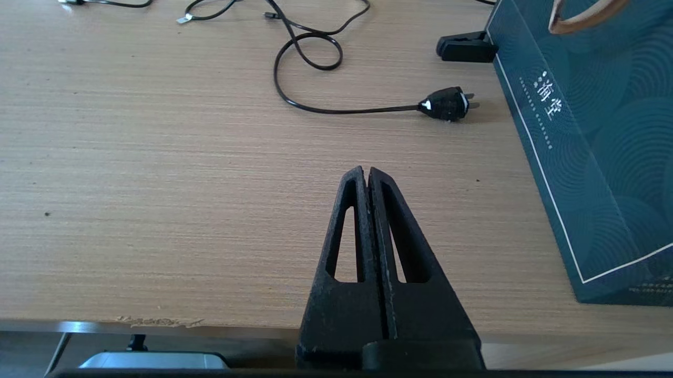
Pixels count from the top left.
Q1. how long the black clip seen at (461,48) is, in mm? Digits only.
A1. 63

Q2. Ignore everything else; how wide is the black clip seen at (461,48), in mm? Digits only.
A2. 31

Q3. Along the viewing direction, how far away is the black clip seen at (461,48), in mm? Digits only.
A3. 360

